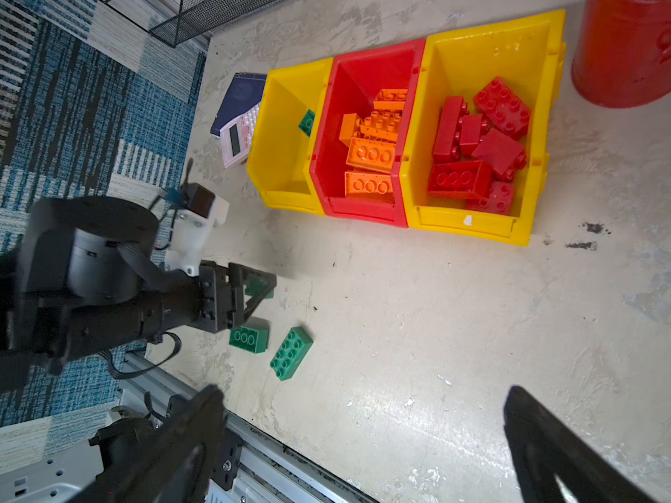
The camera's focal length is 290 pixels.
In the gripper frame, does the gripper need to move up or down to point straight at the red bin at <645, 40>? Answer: up
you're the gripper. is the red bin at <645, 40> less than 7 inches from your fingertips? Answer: no
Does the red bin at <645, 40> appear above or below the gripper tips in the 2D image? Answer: above
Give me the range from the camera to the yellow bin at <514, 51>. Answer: 10.8 inches
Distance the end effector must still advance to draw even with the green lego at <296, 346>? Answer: 9.1 inches
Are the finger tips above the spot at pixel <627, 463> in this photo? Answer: yes
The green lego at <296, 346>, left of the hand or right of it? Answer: left
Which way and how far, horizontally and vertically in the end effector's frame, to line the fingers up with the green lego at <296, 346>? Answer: 3.5 inches to the left, then 8.1 inches down
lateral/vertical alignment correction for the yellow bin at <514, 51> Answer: 5.8 inches to the right, then 4.7 inches up
